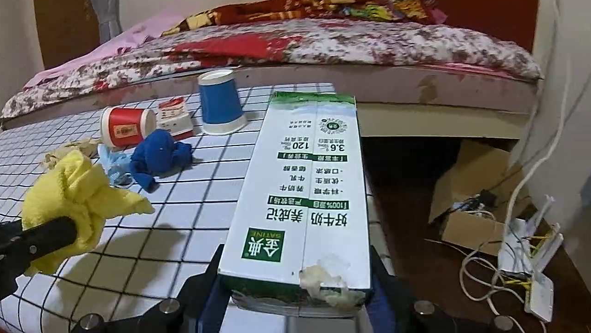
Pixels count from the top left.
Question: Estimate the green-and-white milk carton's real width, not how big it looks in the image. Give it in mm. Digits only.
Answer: 50

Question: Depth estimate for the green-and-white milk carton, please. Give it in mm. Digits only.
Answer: 110

